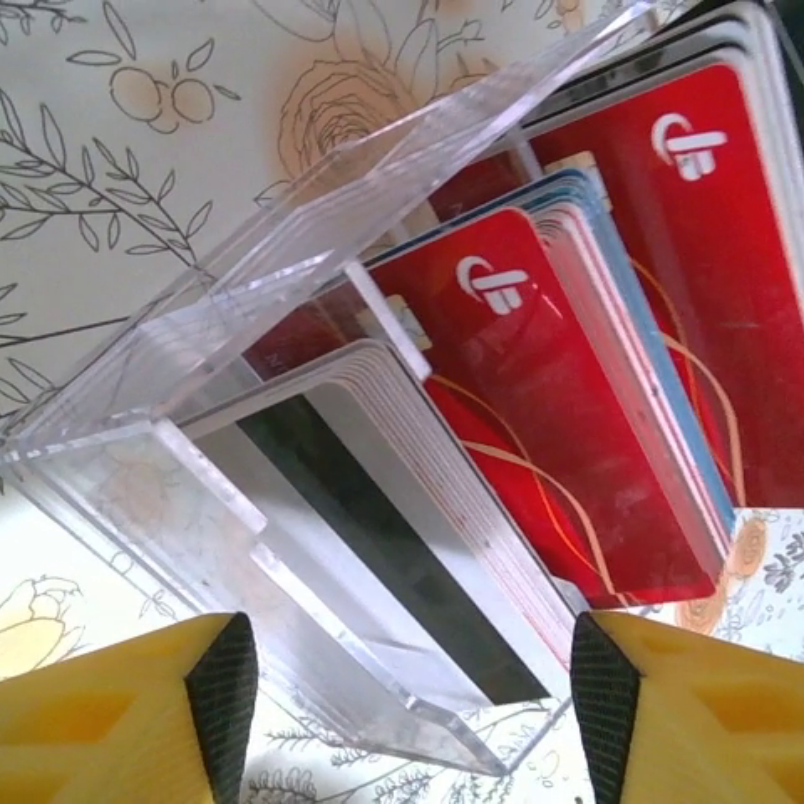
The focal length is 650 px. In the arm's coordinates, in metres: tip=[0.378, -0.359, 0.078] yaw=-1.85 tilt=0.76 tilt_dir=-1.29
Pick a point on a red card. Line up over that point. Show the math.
Red card: pixel (675, 154)
Where the gripper would land: (322, 593)
Error right in the image ≈ 0.038 m
Error up in the image ≈ 0.070 m
Image right, in the arm's axes = (cos(yaw), sin(yaw)) = (cos(-1.85), sin(-1.85)) = (-0.276, -0.961)
Image up, in the arm's axes = (-sin(yaw), cos(yaw)) = (0.961, -0.276)
Move = error right · image right + error up · image up = 0.038 · (-0.276, -0.961) + 0.070 · (0.961, -0.276) = (0.057, -0.056) m
Target = tip + move = (0.378, -0.359) + (0.057, -0.056) = (0.435, -0.415) m
Distance to move = √(0.057² + (-0.056)²) = 0.080 m
Already lined up (within 0.02 m)? 0.080 ≥ 0.02, so no
